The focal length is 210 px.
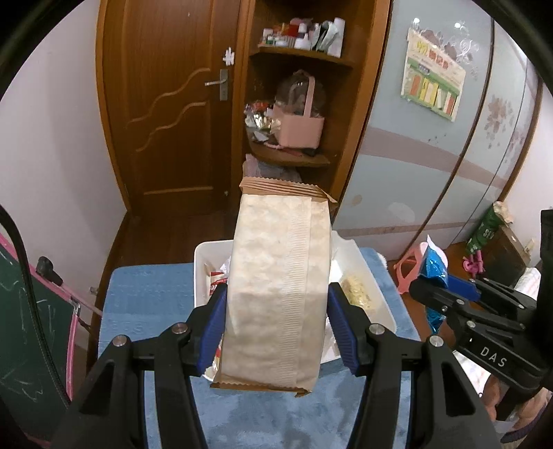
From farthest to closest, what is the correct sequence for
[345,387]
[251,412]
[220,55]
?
[220,55], [345,387], [251,412]

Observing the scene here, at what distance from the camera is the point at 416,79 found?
0.488 m

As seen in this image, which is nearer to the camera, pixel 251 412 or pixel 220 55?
pixel 251 412

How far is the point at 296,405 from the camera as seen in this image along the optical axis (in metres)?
0.263

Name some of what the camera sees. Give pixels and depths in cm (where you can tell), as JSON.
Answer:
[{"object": "white bin", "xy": [200, 269]}, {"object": "pink basket", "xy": [301, 128], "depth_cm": 76.2}, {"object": "blue packet", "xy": [434, 266], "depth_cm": 13.0}, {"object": "tall tan paper snack packet", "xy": [277, 276], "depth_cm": 10.7}]

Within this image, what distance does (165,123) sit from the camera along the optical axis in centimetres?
102.1

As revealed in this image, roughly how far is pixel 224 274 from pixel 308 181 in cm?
73.1

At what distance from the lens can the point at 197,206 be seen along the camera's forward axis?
1499 millimetres

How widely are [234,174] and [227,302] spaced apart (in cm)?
136.4

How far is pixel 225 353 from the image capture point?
3.78 inches

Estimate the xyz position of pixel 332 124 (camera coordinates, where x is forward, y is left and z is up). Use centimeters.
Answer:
(71.4, -22.0, 41.9)

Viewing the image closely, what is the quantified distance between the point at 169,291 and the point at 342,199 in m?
0.751

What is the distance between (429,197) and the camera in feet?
3.197

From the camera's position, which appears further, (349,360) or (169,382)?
(349,360)

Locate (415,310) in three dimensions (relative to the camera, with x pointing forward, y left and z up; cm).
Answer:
(111.8, -92.9, -50.0)

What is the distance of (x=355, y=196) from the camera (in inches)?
34.34

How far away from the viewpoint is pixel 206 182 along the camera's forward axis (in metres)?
1.389

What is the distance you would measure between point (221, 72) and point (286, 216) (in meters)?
1.194
